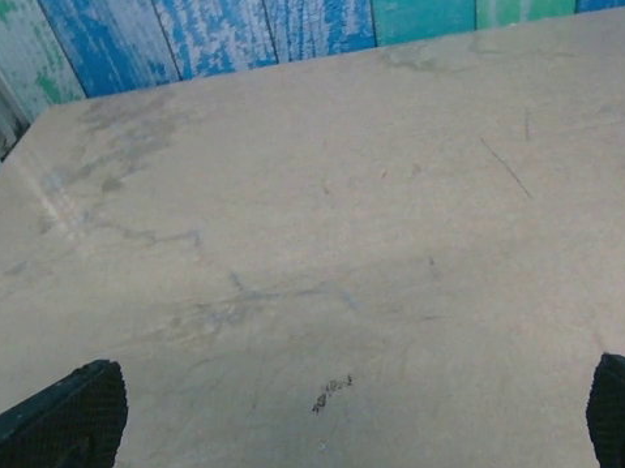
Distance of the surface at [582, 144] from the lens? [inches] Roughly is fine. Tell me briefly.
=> Looks like 12 inches.
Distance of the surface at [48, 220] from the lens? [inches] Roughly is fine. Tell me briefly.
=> Looks like 14 inches.
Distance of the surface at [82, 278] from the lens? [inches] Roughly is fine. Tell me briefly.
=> Looks like 12 inches.
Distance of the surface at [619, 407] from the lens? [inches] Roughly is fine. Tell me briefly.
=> Looks like 3 inches.
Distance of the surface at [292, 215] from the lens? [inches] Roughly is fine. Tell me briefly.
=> Looks like 12 inches.
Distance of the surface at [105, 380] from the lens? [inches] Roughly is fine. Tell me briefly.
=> Looks like 4 inches.
